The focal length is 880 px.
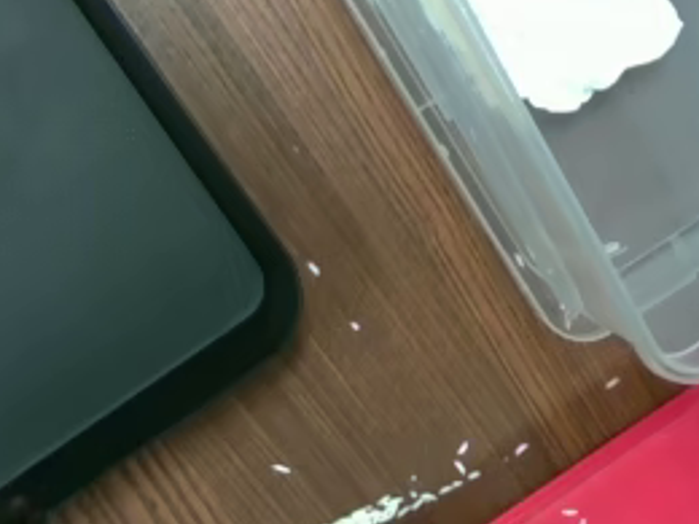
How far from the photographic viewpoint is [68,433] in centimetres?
32.8

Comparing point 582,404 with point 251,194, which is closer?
point 251,194

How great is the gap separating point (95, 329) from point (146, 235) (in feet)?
0.123

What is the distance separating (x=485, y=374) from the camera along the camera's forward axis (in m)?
0.352

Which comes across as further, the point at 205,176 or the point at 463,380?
the point at 463,380

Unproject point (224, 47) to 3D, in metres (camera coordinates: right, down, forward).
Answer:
(-0.044, -0.079, 0.327)

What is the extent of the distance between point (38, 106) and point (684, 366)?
23.2 cm

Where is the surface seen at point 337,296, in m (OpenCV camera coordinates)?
(-0.003, 0.013, 0.341)

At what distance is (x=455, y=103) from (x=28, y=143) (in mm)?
153

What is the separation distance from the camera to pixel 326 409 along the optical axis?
0.344m

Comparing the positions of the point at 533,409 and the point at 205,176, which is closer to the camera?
the point at 205,176

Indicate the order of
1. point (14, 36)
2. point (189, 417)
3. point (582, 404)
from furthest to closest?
point (582, 404), point (189, 417), point (14, 36)

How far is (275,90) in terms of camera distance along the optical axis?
331 millimetres

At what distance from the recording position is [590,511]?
36.3 cm

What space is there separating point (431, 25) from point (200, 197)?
0.105 metres

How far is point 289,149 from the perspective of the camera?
33.3 cm

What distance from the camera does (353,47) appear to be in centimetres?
33.3

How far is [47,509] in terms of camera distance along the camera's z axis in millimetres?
326

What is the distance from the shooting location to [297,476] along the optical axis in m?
0.344

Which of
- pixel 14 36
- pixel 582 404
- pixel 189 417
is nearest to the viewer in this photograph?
pixel 14 36

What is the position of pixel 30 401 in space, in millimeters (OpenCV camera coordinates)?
(-109, 49, 325)

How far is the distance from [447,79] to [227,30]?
3.28 inches

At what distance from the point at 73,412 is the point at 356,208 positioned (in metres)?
0.124
